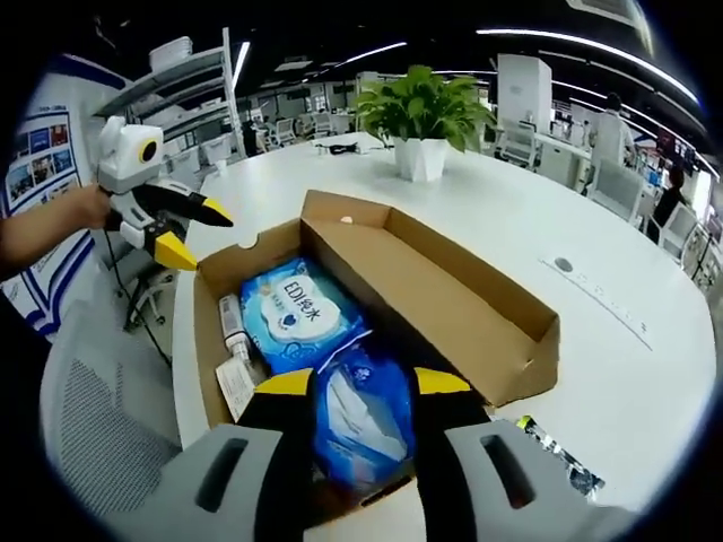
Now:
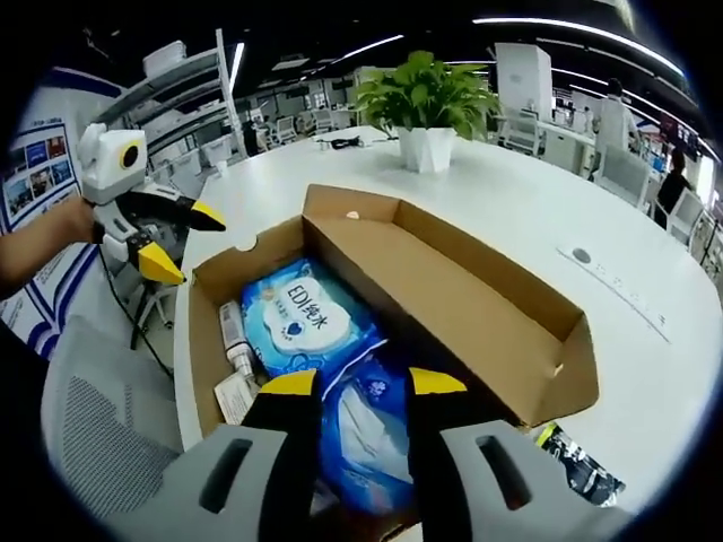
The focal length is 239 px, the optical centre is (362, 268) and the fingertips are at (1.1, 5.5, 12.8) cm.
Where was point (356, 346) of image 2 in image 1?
[344, 336]
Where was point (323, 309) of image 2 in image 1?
[316, 304]
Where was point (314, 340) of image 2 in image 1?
[307, 330]
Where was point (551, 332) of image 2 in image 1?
[527, 333]
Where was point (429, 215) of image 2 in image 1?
[418, 222]
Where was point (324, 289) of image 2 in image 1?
[318, 286]
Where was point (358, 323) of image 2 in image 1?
[347, 316]
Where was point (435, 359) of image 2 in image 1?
[419, 353]
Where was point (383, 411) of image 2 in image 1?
[367, 394]
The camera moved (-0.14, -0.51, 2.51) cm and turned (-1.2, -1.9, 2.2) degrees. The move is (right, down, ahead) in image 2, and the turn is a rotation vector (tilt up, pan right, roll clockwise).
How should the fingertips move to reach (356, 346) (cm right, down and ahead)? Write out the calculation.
Same point in image 1: (344, 336)
Lens distortion: small
Without the rotation = (344, 336) rotated by (1.2, 1.9, -2.2) degrees = (355, 331)
Shift in y = 331 − 346 = -15 px
Pixels from centre = 331 − 268 = 63 px
Depth = (focal length × move down − pixels from centre × move ahead) / shift = (239 × (-0.51) − 63 × 2.51) / (-15) = (-121.89 − 158.13) / (-15) = -280.02 / (-15) = 18.7 cm
Right of the camera ≈ -0.5 cm
Down from the camera ≈ 6.4 cm
From the fingertips = (right, down, depth) − fingertips = (-0.5, 6.4, 18.7) − (1.1, 5.5, 12.8) = (-1.6, 0.9, 5.9) cm
Between the fingers? no
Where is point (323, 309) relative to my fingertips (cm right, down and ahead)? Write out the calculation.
Same point in image 1: (316, 304)
Lens distortion: small
Without the rotation = (316, 304) rotated by (1.2, 1.9, -2.2) degrees = (326, 300)
Shift in y = 300 − 309 = -9 px, too small to triangulate
Estimated depth ≈ 22.2 cm
Right of the camera ≈ -3.7 cm
Down from the camera ≈ 4.0 cm
From the fingertips = (right, down, depth) − fingertips = (-3.7, 4.0, 22.2) − (1.1, 5.5, 12.8) = (-4.8, -1.5, 9.4) cm
Between the fingers? no
